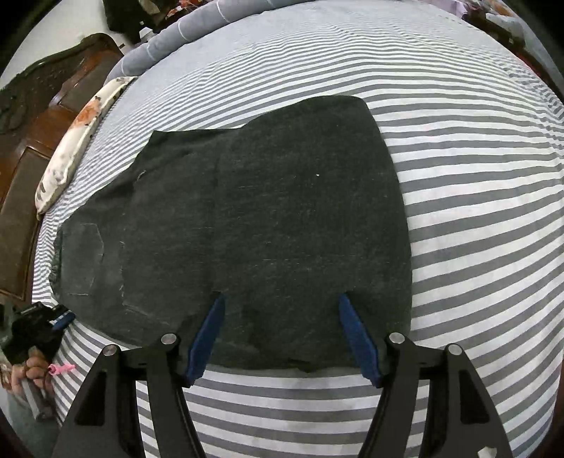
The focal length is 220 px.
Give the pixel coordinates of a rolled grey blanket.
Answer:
(169, 38)

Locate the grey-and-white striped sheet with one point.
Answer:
(475, 197)

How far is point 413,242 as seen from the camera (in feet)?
0.411

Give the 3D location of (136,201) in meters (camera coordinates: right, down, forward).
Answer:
(-0.172, -0.044, 0.219)

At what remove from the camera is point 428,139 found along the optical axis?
0.144 m

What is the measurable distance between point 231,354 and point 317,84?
11.07 inches

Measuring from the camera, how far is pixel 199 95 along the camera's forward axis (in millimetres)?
282

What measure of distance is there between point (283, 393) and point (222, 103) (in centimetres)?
32.3

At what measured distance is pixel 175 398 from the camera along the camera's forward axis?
0.045 meters

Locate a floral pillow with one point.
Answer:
(71,148)

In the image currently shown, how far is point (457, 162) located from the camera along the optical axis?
0.129m

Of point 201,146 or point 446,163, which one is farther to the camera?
point 201,146

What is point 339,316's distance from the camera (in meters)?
0.121

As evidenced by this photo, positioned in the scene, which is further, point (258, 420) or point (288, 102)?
point (288, 102)

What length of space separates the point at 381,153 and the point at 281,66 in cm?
22.6

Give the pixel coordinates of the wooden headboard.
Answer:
[39, 118]

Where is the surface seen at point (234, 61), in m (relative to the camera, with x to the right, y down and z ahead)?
(-0.086, -0.333, 0.303)

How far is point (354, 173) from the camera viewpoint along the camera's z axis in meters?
0.142

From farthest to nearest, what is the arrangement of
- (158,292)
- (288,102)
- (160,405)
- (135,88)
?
(135,88) → (288,102) → (158,292) → (160,405)

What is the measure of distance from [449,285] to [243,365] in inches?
5.92

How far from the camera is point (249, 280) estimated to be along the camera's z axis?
144 mm
